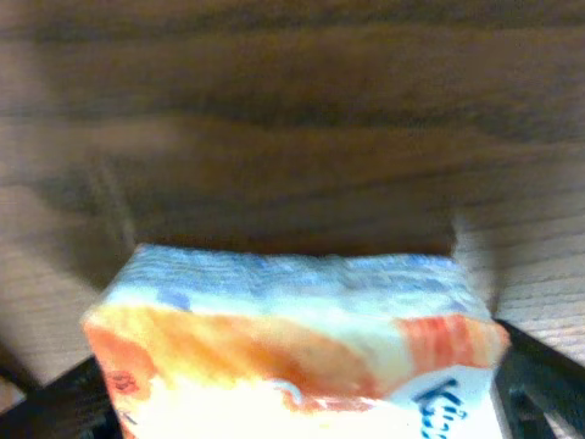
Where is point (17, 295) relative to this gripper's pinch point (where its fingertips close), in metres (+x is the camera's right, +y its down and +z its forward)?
(-0.073, -0.015, 0.007)

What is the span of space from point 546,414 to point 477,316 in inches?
0.88

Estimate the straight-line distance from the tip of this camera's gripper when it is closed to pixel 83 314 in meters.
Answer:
0.059

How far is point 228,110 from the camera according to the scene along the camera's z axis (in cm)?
7.6

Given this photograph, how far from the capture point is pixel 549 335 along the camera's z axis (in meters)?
0.098

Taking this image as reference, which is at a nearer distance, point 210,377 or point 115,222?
point 210,377

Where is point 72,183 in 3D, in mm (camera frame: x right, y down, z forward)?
(-47, -8, 86)

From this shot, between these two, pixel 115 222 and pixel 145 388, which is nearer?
pixel 145 388

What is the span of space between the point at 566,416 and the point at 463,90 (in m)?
0.057

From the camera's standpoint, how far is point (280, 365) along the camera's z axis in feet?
0.213

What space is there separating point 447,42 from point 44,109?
77 mm

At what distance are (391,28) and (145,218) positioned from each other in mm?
63

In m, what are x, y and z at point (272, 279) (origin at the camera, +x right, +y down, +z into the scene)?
(-0.004, 0.012, 0.077)

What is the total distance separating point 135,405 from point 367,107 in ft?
0.220

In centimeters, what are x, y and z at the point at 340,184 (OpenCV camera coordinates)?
(1.0, -0.7, 8.2)

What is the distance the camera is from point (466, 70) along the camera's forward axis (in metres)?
0.070

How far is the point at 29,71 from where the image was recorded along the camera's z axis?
75 mm

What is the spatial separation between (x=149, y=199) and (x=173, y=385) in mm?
39

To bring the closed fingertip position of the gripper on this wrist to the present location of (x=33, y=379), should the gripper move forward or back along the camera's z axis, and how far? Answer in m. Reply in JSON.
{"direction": "forward", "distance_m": 0.023}

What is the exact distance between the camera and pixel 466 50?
0.224 feet

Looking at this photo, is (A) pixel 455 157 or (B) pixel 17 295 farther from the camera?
(B) pixel 17 295

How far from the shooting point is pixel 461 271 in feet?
0.288

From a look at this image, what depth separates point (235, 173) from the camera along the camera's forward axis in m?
0.082

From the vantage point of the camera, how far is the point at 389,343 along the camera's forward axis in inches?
2.51

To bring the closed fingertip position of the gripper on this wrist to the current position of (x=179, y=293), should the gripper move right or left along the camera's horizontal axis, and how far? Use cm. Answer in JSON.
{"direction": "left", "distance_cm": 2.3}
